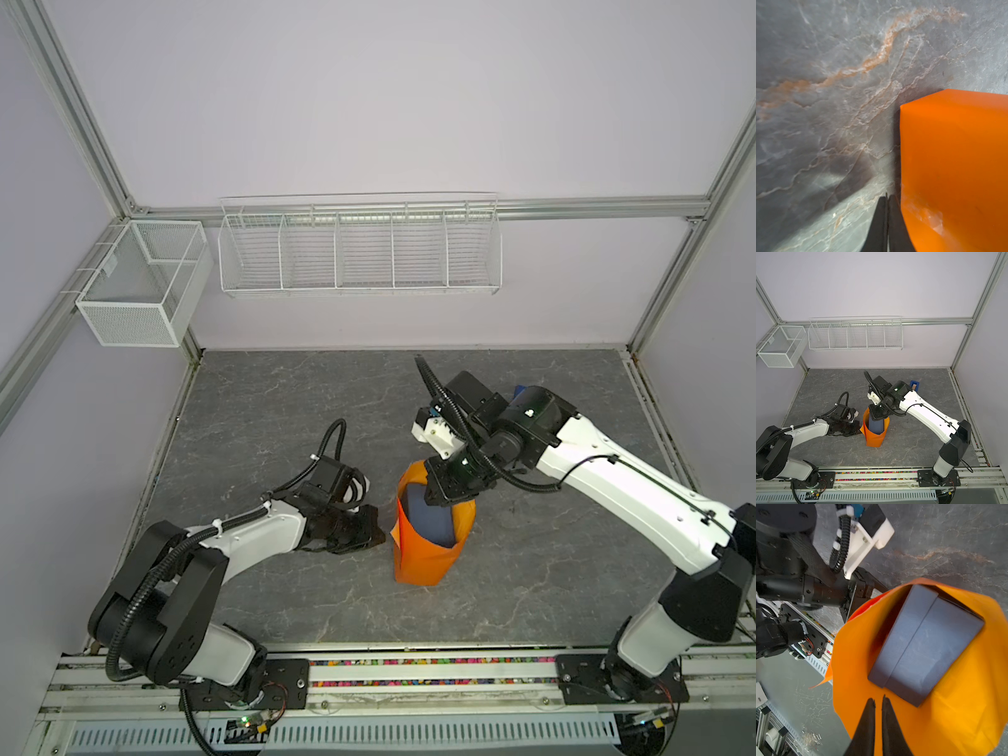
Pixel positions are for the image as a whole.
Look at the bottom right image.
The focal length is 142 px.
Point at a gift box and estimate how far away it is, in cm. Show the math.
Location: (925, 646)
Edges: (899, 696), (950, 601)
Apparent span = √((950 − 899)² + (696 − 601)²) = 108 px
Real span ≈ 11.7 cm
Depth = focal length × real span / apparent span = 142 × 11.7 / 108 = 15.4 cm
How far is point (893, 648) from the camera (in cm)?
15.7
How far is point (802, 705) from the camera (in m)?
0.52
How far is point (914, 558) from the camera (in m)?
0.27
